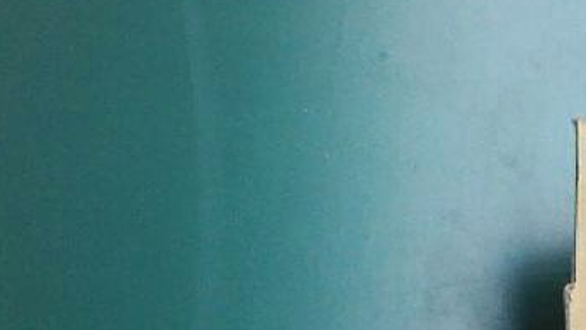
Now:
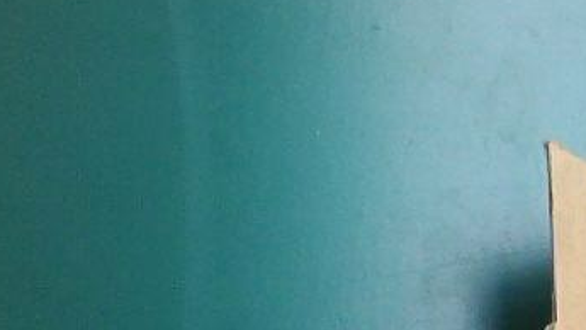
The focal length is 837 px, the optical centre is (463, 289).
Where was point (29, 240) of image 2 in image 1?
[46, 252]
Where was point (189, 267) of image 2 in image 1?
[200, 281]
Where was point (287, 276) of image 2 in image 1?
[295, 291]
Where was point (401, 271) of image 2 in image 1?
[405, 289]
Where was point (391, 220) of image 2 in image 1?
[396, 239]
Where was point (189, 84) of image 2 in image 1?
[204, 105]
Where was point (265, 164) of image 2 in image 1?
[276, 183]
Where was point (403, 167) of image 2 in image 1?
[408, 189]
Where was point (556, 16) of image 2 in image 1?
[558, 47]
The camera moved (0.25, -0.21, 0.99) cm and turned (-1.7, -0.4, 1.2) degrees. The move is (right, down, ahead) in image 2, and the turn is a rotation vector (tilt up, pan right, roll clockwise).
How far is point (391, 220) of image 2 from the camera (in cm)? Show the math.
Match in image 1: (396, 239)
Lens distortion: small
With the camera's turn undone = (396, 239) rotated by (1.7, 0.4, -1.2) degrees = (400, 215)
Shift in x = 400 − 391 = 9 px, too small to triangulate
Estimated depth ≈ 30.1 cm
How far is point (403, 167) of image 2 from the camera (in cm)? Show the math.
Match in image 1: (408, 189)
Lens distortion: small
With the camera's turn undone = (408, 189) rotated by (1.7, 0.4, -1.2) degrees = (411, 165)
Shift in x = 411 − 403 = 8 px, too small to triangulate
Estimated depth ≈ 30.7 cm
